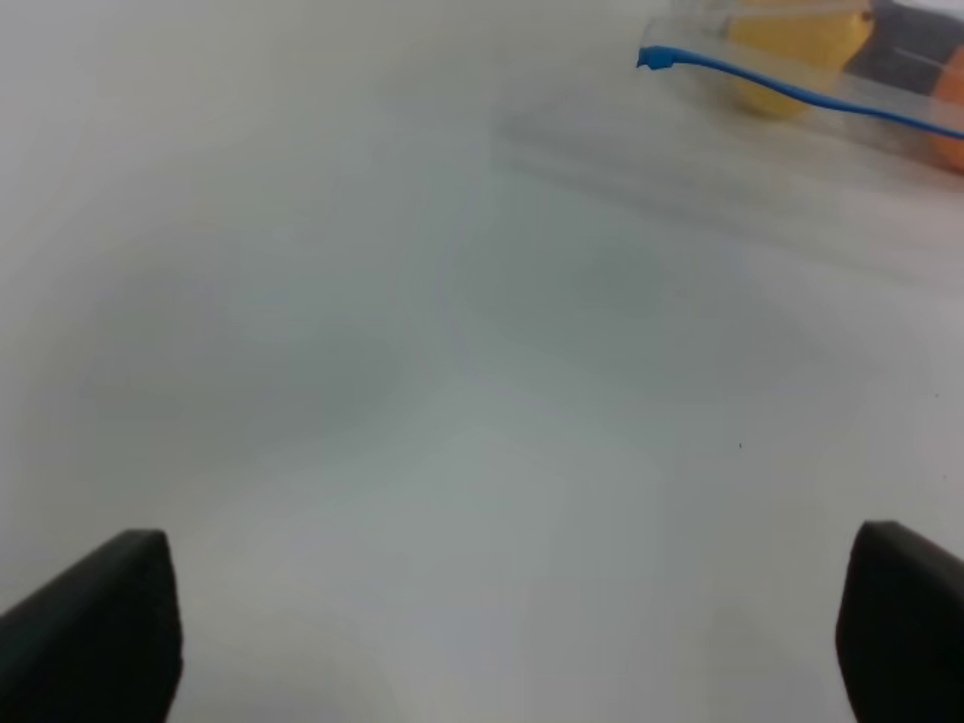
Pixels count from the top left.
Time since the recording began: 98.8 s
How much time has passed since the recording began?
98.8 seconds
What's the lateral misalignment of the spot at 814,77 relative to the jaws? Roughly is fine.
Lining my fingers up with the spot at 814,77 takes a sideways move of 164mm right.
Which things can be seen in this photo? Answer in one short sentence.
A pale surface, a clear plastic-looking item with a blue strip along it, yellow and orange shapes behind it, and two dark gripper tips.
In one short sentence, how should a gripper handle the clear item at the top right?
Approach it slowly and grip its edge gently, since it looks thin and see-through and could be bent or missed.
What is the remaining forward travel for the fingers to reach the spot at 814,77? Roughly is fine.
The forward offset of the spot at 814,77 from the gripper's fingertips along the approach axis is 387mm.
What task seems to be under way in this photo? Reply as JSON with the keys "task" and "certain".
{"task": "unclear; the gripper is open over a mostly bare surface", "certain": false}
